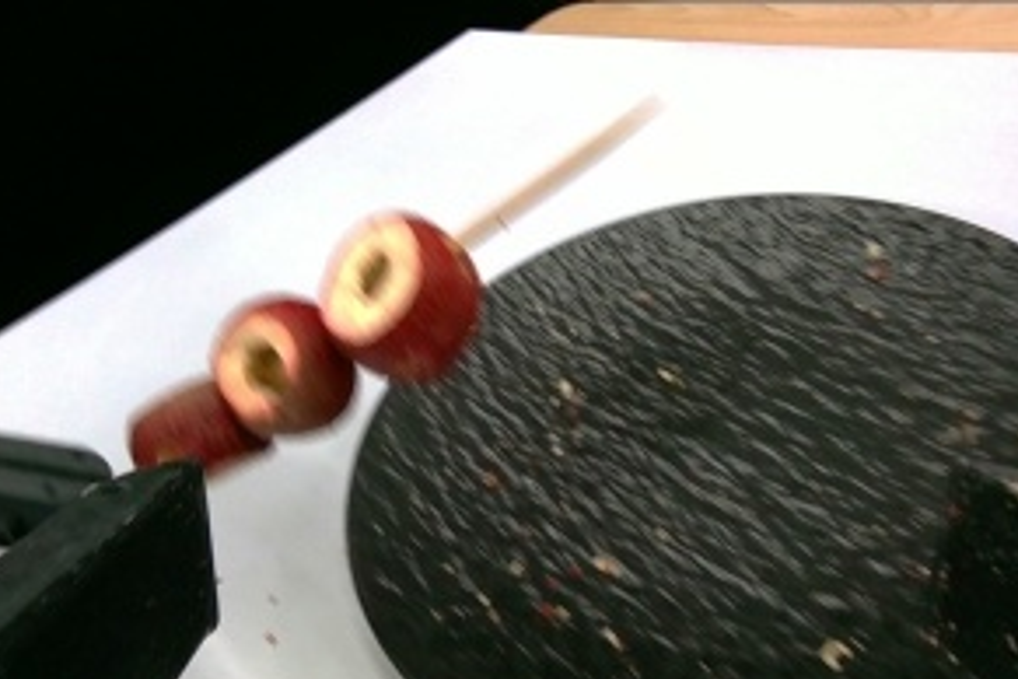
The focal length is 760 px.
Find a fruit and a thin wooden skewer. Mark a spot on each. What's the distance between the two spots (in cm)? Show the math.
Fruit: pixel (400, 288), depth ≈ 14.9 cm
Thin wooden skewer: pixel (596, 148), depth ≈ 38.2 cm
Gap across the image ≈ 13.0 cm
Depth gap = 38.2 − 14.9 = 23.3 cm
Straight-line distance = √(gap across the image² + depth gap²) = √(13.0² + 23.3²) = 26.7 cm
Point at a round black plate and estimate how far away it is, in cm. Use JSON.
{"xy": [645, 512], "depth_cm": 20.8}
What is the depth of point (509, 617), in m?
0.19
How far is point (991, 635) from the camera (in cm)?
8.0
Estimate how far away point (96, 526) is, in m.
0.07
